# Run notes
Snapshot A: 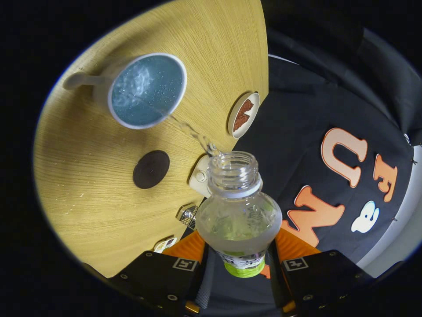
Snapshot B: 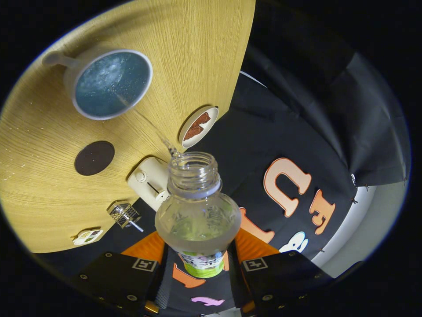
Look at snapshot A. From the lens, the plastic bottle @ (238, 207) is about 3.4 inches away.
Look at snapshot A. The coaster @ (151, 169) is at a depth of 12.0 inches.
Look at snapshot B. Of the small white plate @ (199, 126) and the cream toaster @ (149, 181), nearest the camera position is the cream toaster.
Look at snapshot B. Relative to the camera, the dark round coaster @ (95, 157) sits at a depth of 9.5 inches.
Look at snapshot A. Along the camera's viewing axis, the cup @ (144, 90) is 6.4 inches out.
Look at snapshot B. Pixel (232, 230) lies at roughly 3.6 inches from the camera.
